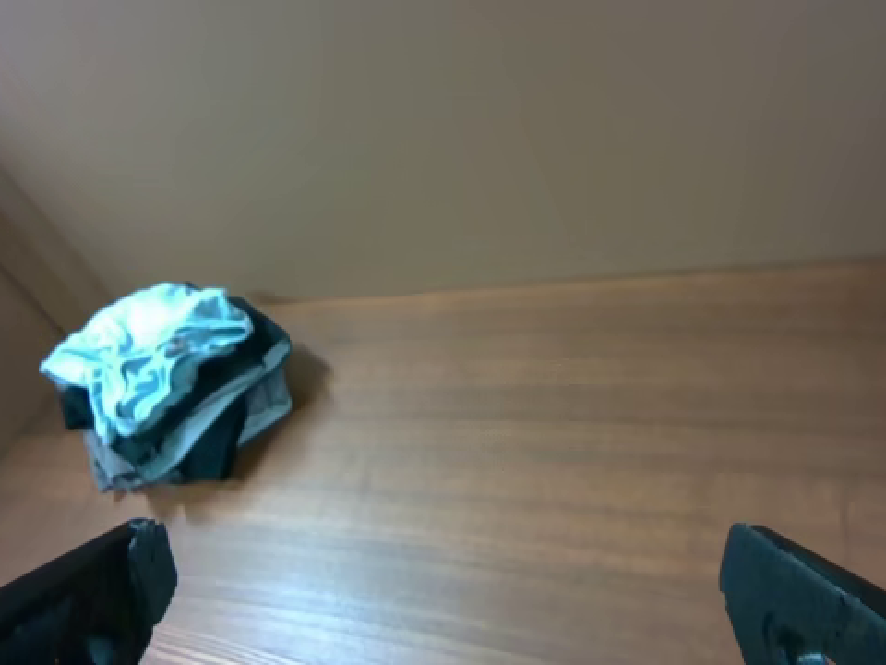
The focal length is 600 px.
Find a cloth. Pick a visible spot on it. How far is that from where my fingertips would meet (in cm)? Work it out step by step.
Where the fingertips would meet: at (445, 550), depth: about 9.5 cm
Cloth: at (170, 326), depth: about 70.5 cm
Ahead = object depth - fingertip depth = 70.5 - 9.5 = 61.0 cm
Right of the fingertips: about -32.6 cm
Down from the fingertips: about -4.0 cm
Total distance = sqrt(ahead^2 + right^2 + down^2) = sqrt(61.0^2 + (-32.6)^2 + (-4.0)^2) = 69.3 cm
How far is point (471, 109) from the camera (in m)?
0.64
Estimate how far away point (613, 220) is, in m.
0.69
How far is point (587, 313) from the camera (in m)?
0.73
